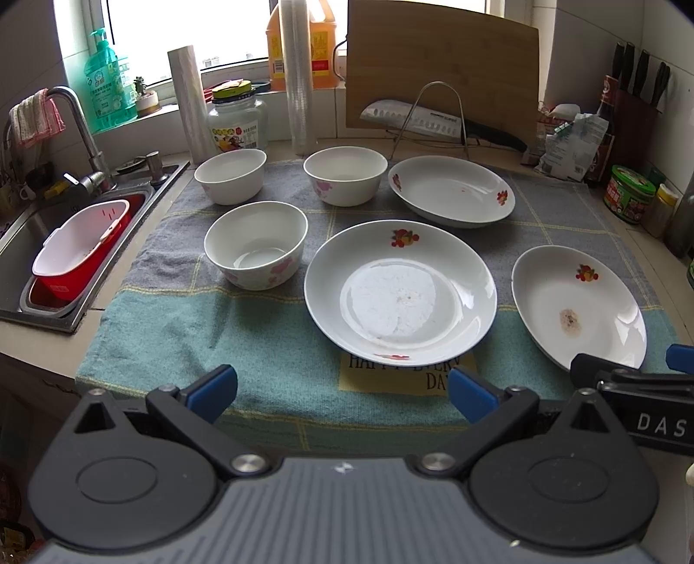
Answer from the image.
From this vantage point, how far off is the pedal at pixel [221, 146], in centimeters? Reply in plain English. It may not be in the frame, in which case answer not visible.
not visible
If I'm looking through this camera, how far away is the point at [189, 302], in centimeters? Reply in plain English.
The camera sees the point at [189, 302] at a depth of 32.3 centimeters.
In the actual world, the point at [571, 339] is how far from the point at [419, 267], in centimeters? Reply in plain English.
The 3D distance between the point at [571, 339] and the point at [419, 267] comes to 18.4 centimeters.
